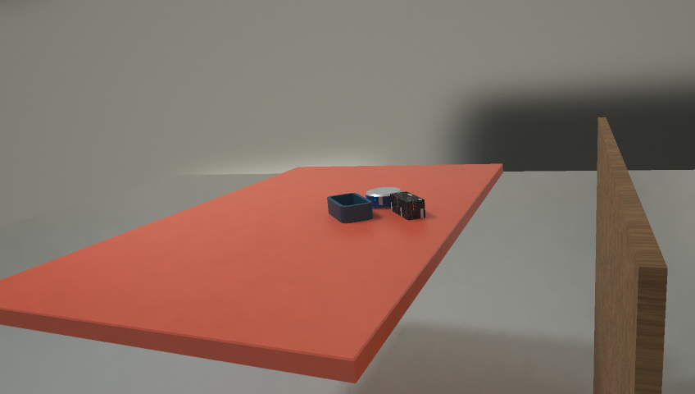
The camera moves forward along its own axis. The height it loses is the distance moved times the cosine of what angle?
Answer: 78 degrees
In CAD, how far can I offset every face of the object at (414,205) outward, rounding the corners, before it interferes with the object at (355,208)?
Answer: 5.4cm
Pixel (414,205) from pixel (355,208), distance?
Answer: 12.3cm
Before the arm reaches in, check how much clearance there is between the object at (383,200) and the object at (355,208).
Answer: 2.0cm
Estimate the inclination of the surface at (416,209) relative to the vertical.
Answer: 0 degrees
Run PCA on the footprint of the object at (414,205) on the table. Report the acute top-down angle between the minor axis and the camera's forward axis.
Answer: 74 degrees
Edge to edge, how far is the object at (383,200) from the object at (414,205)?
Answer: 1.7cm
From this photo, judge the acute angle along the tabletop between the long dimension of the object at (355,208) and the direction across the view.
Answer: 72 degrees
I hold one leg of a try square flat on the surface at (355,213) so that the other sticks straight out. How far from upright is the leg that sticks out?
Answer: 90 degrees
